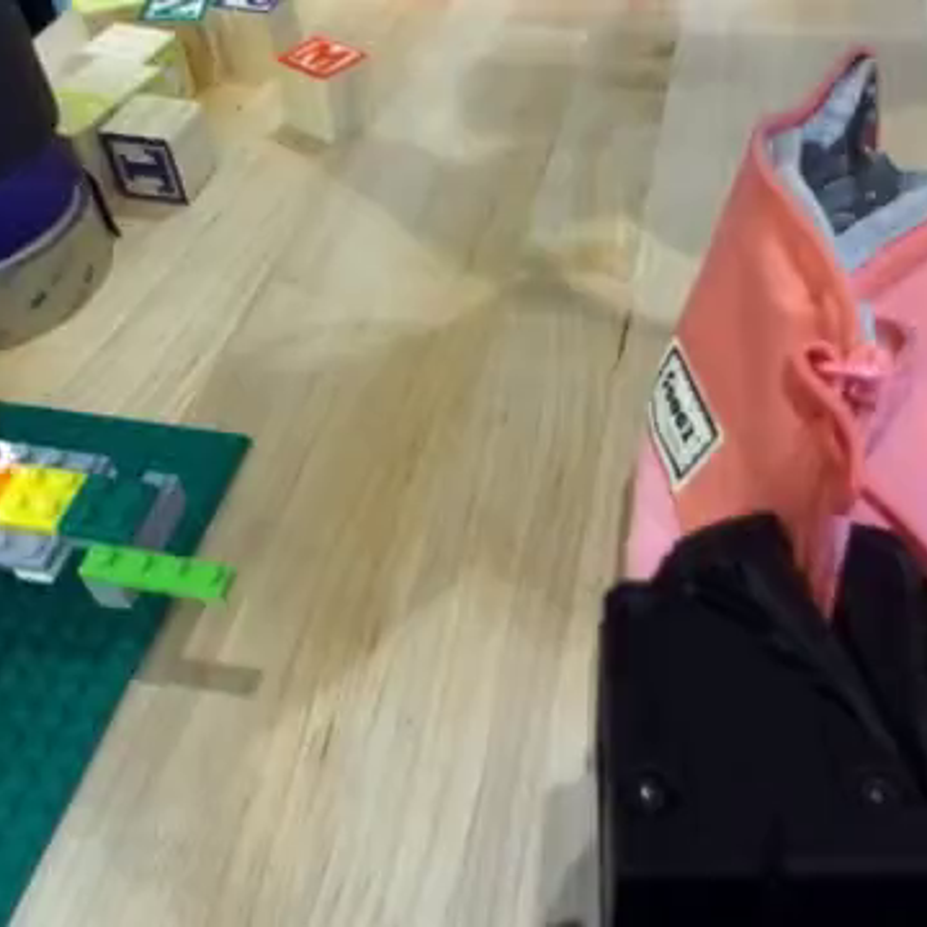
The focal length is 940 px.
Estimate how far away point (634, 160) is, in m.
0.416
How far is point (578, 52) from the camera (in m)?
0.478
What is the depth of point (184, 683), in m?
0.244
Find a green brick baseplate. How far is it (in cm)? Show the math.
Position in the image: (150, 570)
Edges: (84, 561), (231, 585)
Apparent size = sqrt((231 - 84)^2 + (585 - 561)^2) = 149 px
True size ≈ 3.2 cm
Distance = focal length * true size / apparent size = 940 * 3.2 / 149 = 20.2 cm
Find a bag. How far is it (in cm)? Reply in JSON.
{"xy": [853, 361], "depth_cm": 18.0}
